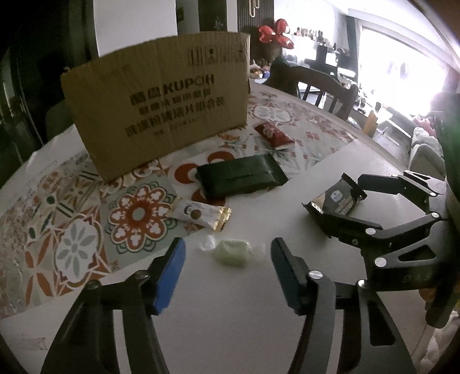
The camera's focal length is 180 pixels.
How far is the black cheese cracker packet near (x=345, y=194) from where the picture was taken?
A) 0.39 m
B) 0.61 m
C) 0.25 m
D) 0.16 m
D)
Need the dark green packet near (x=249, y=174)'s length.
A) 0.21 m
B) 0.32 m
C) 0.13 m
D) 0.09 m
D)
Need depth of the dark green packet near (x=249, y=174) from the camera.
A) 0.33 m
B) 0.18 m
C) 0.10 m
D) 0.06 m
B)
